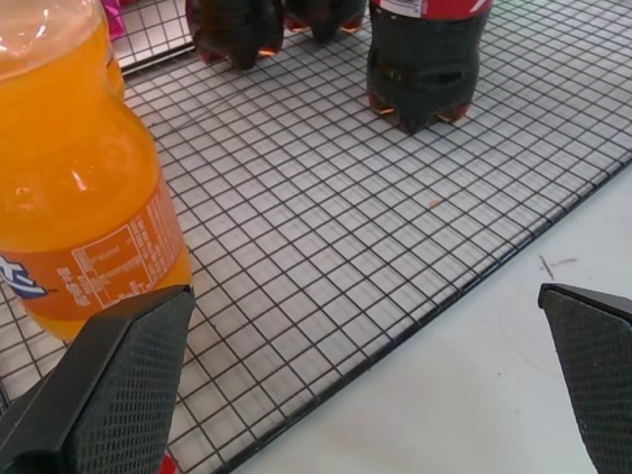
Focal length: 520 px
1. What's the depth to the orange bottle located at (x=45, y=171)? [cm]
Maybe 13.9 centimeters.
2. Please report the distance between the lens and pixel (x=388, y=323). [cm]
Roughly 20.7 centimeters from the viewpoint.
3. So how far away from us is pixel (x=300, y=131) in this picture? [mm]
I'd estimate 295 millimeters.
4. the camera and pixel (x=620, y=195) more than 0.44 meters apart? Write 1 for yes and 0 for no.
0
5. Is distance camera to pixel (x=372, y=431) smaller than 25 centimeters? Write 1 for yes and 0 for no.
1
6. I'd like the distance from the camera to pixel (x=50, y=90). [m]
0.129 meters.
